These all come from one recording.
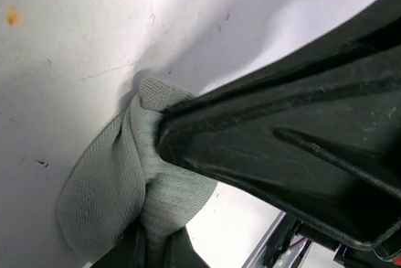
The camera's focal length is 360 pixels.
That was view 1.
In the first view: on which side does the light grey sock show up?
left

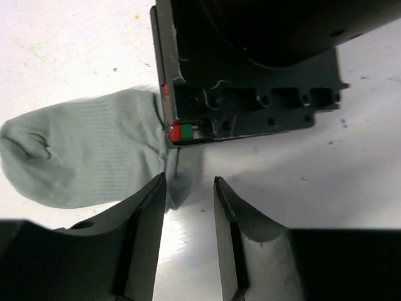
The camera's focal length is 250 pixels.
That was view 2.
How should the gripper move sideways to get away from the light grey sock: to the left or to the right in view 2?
right

